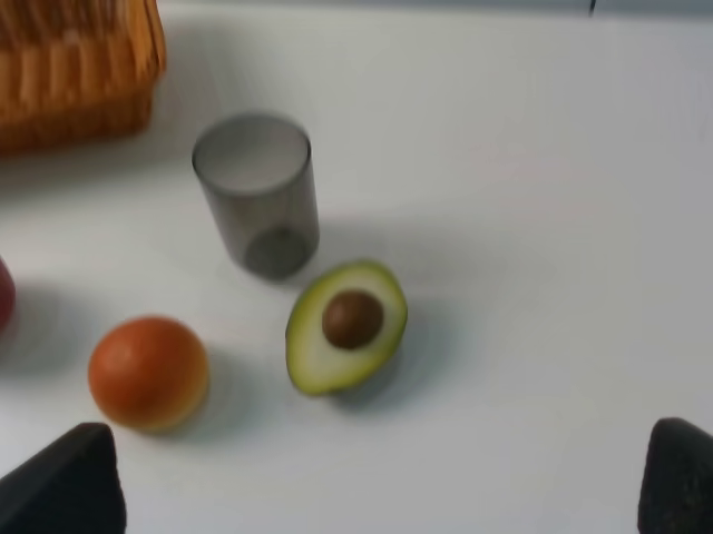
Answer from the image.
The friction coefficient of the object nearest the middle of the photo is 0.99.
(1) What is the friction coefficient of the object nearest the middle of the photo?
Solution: It is 0.99.
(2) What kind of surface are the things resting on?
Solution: They are on a plain white, flat surface.
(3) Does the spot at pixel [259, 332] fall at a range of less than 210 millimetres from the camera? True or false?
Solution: False
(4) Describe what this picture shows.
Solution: A gripper's dark fingertips reach in over a white surface that holds a halved avocado, a grey see-through cup, a round orange-red fruit, part of a red object and part of a brown woven basket.
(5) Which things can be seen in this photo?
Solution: There is a halved avocado, a grey cup, a round orange-red fruit, part of a red object, part of a woven basket and two dark gripper fingertips.
